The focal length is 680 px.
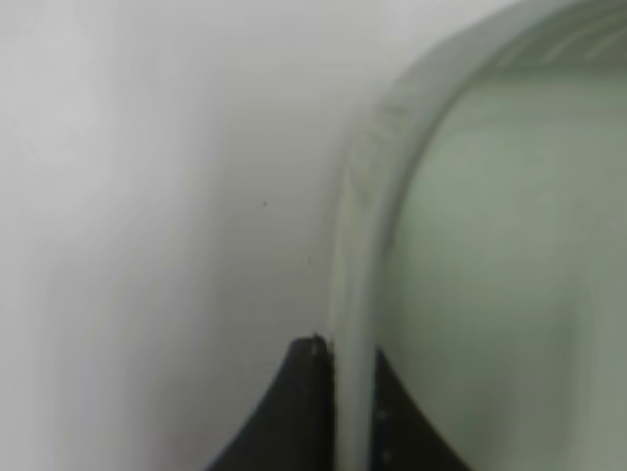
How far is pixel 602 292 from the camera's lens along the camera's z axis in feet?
0.62

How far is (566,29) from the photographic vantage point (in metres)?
0.17

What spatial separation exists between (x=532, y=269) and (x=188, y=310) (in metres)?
0.10

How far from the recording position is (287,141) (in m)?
0.21

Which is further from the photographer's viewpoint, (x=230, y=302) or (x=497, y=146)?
(x=230, y=302)

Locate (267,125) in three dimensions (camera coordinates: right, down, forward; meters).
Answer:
(-0.014, -0.033, 0.203)

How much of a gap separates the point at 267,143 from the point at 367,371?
0.11 meters

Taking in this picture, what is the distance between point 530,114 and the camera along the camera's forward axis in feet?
0.58

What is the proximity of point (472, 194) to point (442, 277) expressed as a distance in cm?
2.4

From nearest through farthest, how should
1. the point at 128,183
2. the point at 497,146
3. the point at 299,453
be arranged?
the point at 299,453 → the point at 497,146 → the point at 128,183

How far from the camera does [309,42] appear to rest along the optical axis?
20.0cm

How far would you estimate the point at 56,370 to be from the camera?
20.8 cm

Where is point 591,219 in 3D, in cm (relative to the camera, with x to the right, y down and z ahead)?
(7.5, -0.4, 18.3)

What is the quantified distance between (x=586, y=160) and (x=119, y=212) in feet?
0.43

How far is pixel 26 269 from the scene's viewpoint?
7.86 inches

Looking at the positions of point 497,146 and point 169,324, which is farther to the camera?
point 169,324

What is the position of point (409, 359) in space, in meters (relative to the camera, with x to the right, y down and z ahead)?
(0.026, 0.034, 0.185)

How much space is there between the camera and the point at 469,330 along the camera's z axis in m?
0.18

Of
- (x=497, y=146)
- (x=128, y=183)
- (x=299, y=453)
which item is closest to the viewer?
(x=299, y=453)

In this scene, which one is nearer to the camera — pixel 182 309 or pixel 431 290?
pixel 431 290

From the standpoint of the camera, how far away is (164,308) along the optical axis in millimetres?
210

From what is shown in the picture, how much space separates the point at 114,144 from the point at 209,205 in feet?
0.11

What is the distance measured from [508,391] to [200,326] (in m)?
0.09
